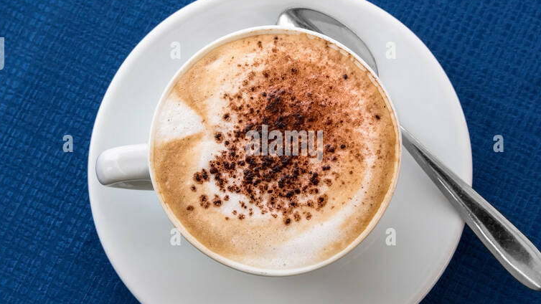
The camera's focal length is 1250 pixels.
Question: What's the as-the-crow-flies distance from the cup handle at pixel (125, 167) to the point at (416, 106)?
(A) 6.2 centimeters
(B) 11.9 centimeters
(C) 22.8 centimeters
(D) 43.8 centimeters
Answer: B

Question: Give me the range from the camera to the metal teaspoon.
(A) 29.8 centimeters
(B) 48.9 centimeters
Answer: B

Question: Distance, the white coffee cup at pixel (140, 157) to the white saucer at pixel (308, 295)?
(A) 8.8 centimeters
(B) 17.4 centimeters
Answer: A

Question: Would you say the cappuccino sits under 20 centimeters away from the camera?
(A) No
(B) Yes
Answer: A

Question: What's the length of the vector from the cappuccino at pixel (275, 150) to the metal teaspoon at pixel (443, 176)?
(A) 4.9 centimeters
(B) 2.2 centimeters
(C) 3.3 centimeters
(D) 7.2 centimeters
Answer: D

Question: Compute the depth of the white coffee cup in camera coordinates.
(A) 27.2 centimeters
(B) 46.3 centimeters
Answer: B

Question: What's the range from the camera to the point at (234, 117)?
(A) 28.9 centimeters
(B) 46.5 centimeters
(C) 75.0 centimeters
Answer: B

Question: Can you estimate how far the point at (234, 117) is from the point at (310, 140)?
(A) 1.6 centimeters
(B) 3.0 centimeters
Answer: B

